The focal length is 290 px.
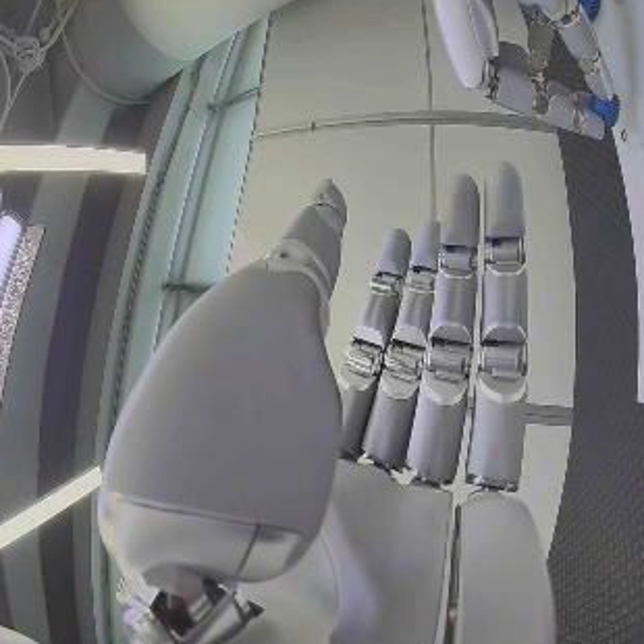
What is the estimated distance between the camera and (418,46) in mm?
966

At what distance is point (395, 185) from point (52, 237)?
198.0 cm

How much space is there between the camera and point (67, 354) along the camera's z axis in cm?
138.0

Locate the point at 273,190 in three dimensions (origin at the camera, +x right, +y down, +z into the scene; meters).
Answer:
(-0.217, -0.475, 1.194)

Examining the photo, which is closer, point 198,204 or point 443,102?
point 443,102

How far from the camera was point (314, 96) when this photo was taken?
1150 millimetres

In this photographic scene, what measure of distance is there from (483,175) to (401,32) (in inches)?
27.51

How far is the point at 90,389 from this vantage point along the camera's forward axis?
1.458 meters

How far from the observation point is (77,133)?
1.245 m

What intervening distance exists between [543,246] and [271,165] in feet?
3.770

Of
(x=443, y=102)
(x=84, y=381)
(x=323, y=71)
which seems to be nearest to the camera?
(x=443, y=102)

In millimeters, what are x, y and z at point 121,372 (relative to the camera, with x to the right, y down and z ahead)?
(-1301, 287, 1542)

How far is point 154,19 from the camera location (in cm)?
97.4

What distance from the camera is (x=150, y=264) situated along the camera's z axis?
1683 mm

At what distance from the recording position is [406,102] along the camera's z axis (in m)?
0.981

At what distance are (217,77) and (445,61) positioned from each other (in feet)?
6.119

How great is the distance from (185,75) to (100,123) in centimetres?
70.1

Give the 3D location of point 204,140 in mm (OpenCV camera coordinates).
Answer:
(-907, -1131, 1882)

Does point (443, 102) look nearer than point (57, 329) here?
Yes

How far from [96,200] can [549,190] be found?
97.44 inches

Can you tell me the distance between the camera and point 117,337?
58.74 inches

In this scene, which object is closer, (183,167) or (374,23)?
(374,23)

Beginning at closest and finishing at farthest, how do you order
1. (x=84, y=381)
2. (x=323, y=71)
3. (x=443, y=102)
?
(x=443, y=102) → (x=323, y=71) → (x=84, y=381)
